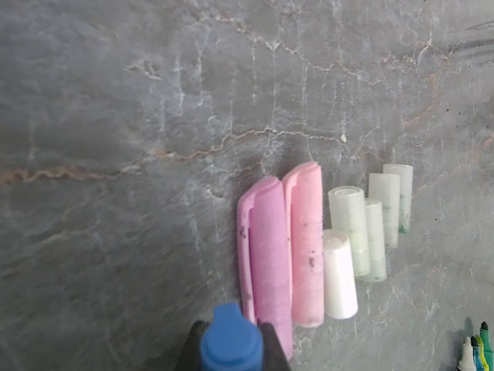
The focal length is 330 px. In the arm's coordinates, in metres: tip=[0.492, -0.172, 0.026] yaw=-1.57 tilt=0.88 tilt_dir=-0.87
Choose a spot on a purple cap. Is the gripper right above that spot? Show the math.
Purple cap: at (269, 252)
Spot straight below the gripper: (206, 323)
Error right in the picture ~ 0.018 m
Error up in the picture ~ 0.020 m
Picture right, in the arm's axes = (cos(yaw), sin(yaw)) = (cos(-1.57), sin(-1.57)) = (0.001, -1.000)
Picture up, in the arm's axes = (-sin(yaw), cos(yaw)) = (1.000, 0.001)
Move = error right * picture right + error up * picture up = 0.018 * (0.001, -1.000) + 0.020 * (1.000, 0.001) = (0.020, -0.018) m
New position = tip + move = (0.492, -0.172) + (0.020, -0.018) = (0.512, -0.190) m
Distance to move = sqrt(0.020**2 + (-0.018)**2) = 0.027 m
Lined up (within 0.02 m)? 0.027 >= 0.02, so no
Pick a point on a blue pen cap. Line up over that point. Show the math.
Blue pen cap: at (231, 360)
Spot straight below the gripper: (206, 323)
Error right in the picture ~ -0.021 m (measured parallel to the ground, though from here the point appears right of the landing spot)
Error up in the picture ~ 0.010 m (measured parallel to the ground, though from here the point appears below the landing spot)
Picture right, in the arm's axes = (cos(yaw), sin(yaw)) = (cos(-1.57), sin(-1.57)) = (0.001, -1.000)
Picture up, in the arm's axes = (-sin(yaw), cos(yaw)) = (1.000, 0.001)
Move = error right * picture right + error up * picture up = -0.021 * (0.001, -1.000) + 0.010 * (1.000, 0.001) = (0.010, 0.021) m
New position = tip + move = (0.492, -0.172) + (0.010, 0.021) = (0.502, -0.151) m
Distance to move = sqrt(0.010**2 + 0.021**2) = 0.023 m
Lined up to begin with (within 0.02 m)? 0.023 >= 0.02, so no
